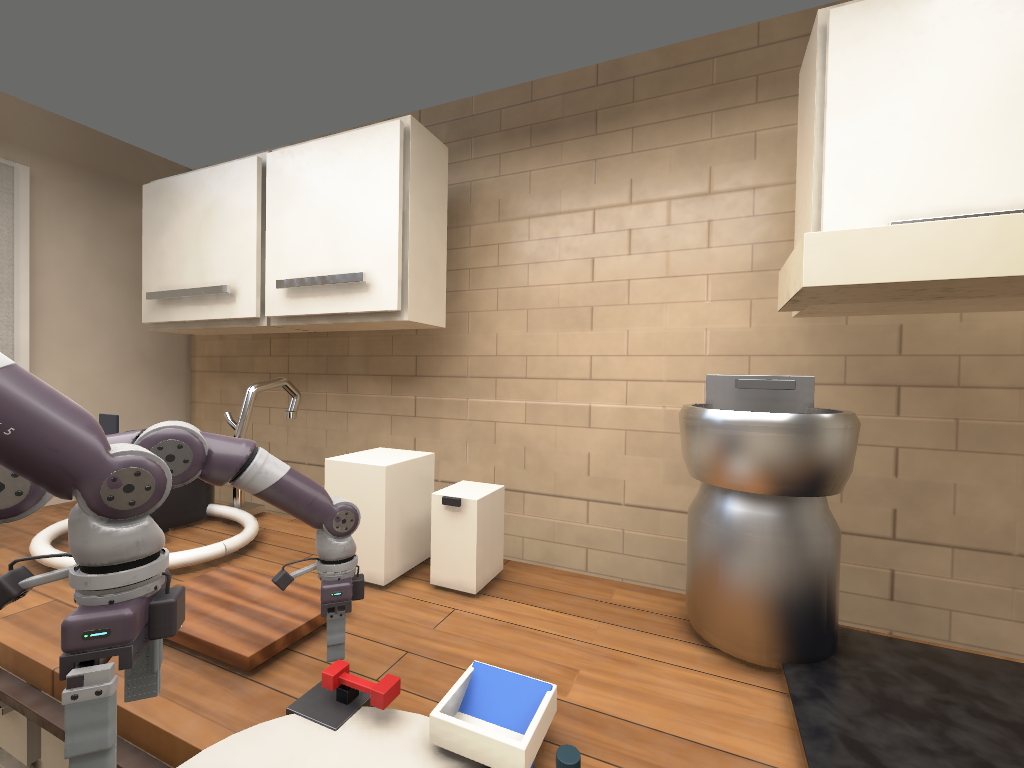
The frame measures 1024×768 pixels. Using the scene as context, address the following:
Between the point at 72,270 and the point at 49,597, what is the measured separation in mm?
1775

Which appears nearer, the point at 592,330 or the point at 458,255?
the point at 592,330

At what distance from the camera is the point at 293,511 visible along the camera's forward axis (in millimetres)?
743

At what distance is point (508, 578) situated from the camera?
120.2 cm

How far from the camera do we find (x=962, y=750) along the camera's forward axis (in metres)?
0.63

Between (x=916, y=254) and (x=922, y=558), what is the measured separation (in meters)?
1.02

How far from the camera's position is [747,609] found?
0.84m

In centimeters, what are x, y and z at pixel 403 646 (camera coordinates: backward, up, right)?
(-89.3, -51.8, -21.4)

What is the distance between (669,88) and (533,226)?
646 millimetres

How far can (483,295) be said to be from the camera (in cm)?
185.6

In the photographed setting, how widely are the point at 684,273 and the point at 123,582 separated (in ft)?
5.18

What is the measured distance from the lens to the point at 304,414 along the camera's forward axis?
2260 mm

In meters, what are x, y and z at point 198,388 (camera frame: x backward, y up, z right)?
(-2.588, -0.026, -1.791)

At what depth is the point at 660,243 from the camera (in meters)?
1.58

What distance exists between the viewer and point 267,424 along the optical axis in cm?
236.6

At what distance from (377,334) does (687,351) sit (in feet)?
4.36

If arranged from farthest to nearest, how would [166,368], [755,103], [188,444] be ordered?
[166,368] → [755,103] → [188,444]

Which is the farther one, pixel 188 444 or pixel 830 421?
pixel 830 421

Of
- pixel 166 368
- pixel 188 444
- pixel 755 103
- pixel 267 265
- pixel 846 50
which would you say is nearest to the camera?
pixel 188 444

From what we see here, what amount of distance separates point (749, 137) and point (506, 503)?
60.84 inches

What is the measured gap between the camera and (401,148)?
1.44m

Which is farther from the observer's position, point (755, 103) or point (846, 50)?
point (755, 103)

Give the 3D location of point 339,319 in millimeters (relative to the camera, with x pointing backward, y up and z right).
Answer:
(-1577, 225, -601)
